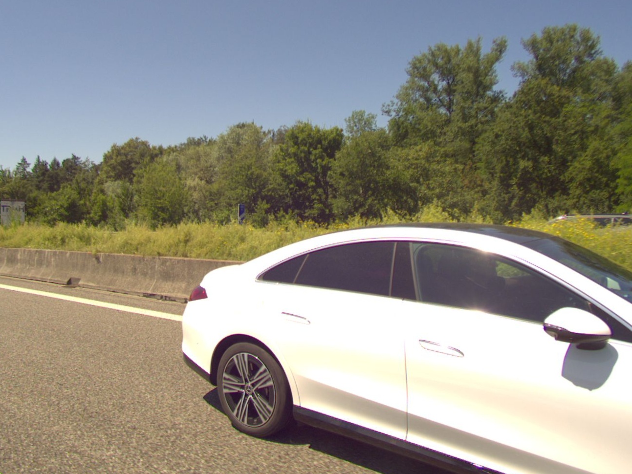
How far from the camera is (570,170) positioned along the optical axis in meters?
53.0

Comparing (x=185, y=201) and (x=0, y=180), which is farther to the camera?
(x=0, y=180)

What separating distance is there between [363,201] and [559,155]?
31.9 metres

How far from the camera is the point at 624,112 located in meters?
65.5

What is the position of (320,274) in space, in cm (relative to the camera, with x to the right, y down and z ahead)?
(3, 32, 435)

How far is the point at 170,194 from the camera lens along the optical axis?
4357 centimetres

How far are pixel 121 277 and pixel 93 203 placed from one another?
52612 millimetres

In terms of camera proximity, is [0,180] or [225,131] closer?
[225,131]

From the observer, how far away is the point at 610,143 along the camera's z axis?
50.8 meters

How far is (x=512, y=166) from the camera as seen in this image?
58.9 m

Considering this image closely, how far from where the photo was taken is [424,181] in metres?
35.8

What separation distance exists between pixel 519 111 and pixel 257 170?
34.3 m

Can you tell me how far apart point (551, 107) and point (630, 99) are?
52.0 ft

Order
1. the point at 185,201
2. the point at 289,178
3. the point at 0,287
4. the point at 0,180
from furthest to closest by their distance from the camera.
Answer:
1. the point at 0,180
2. the point at 185,201
3. the point at 289,178
4. the point at 0,287

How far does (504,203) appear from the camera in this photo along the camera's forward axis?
58.9 metres

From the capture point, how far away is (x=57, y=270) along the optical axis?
12.2 m

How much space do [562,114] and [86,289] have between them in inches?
2131

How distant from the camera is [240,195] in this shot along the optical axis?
3888cm

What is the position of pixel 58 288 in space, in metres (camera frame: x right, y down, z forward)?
(-6.01, 1.18, 10.76)

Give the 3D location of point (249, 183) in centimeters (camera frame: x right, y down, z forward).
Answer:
(-548, -422, 3932)

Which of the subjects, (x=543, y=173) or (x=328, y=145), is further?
(x=543, y=173)

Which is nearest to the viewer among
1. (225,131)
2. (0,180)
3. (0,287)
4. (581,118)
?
(0,287)

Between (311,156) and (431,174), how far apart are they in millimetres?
10069
